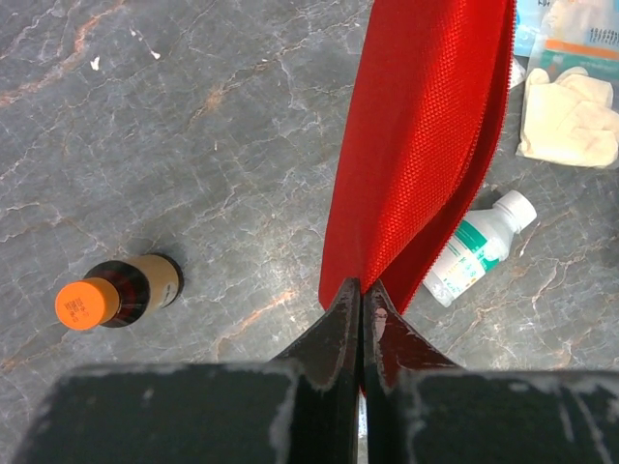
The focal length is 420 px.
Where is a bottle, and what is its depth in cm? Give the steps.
Location: (477, 248)
Edges: (430, 291), (524, 197)
Span in pixels = sqrt((524 - 430)**2 + (291 - 197)**2) = 133 px
Real span ~ 10.0 cm
Depth = focal length * real span / span in pixels = 420 * 10.0 / 133 = 31.6 cm
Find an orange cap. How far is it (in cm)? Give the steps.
Location: (86, 304)
Edges: (81, 281), (93, 326)
Span in pixels = sqrt((93 - 81)**2 + (326 - 281)**2) = 47 px
Real span ~ 2.7 cm
Depth = focal length * real span / span in pixels = 420 * 2.7 / 47 = 24.1 cm
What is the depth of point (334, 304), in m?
0.115
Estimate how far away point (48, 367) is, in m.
0.336
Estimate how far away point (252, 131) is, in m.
0.336
